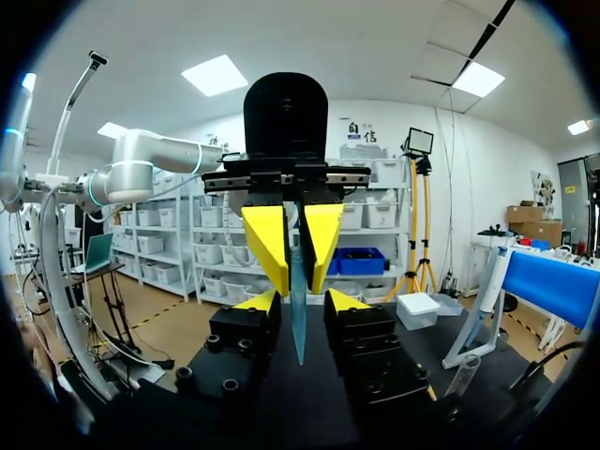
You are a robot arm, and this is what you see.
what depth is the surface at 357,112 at About 2.251 metres.
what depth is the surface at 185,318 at About 1.677 metres.
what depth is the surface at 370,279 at About 2.128 metres.
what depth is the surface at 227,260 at About 2.019 metres.
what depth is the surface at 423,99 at About 1.962 metres.
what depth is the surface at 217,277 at About 2.236 metres.
